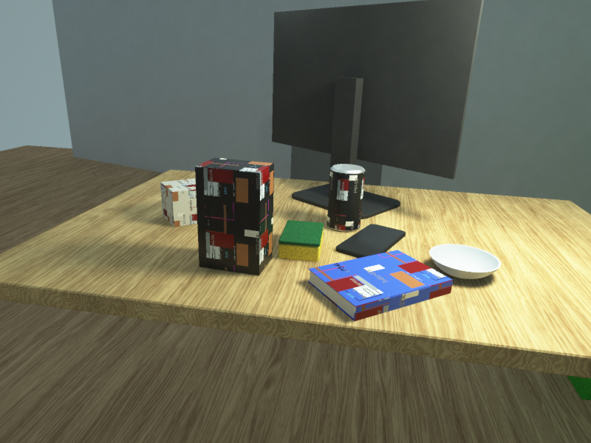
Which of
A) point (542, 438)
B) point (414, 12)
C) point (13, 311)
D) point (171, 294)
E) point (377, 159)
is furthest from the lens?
point (13, 311)

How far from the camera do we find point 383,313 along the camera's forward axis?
56.9cm

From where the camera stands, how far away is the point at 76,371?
1.72 meters

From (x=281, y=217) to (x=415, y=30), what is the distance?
1.456 ft

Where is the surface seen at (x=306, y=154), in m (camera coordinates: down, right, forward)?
(-0.405, 0.069, 2.634)

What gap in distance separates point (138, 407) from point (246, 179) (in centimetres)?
128.8

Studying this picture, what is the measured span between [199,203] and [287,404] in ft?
3.89

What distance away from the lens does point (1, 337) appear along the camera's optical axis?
1910mm

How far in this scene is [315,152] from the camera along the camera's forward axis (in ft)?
8.60

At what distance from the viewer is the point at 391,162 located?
0.92 meters

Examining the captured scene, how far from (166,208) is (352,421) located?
1.09 metres

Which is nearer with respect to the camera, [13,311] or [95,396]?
[95,396]

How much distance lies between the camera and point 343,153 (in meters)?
0.97

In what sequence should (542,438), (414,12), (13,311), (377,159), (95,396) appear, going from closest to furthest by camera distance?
(414,12)
(377,159)
(542,438)
(95,396)
(13,311)

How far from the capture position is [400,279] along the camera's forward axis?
61.5 cm

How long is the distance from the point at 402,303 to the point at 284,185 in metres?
0.63

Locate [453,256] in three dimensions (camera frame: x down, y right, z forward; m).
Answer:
(0.059, 0.265, 0.727)

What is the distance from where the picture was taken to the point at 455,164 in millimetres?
824

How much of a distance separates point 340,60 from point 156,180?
1.854 ft

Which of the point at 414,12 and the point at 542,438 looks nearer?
the point at 414,12

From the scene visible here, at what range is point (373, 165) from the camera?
258.8 centimetres

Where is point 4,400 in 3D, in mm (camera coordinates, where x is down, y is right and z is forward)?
(643, -1043, 1561)
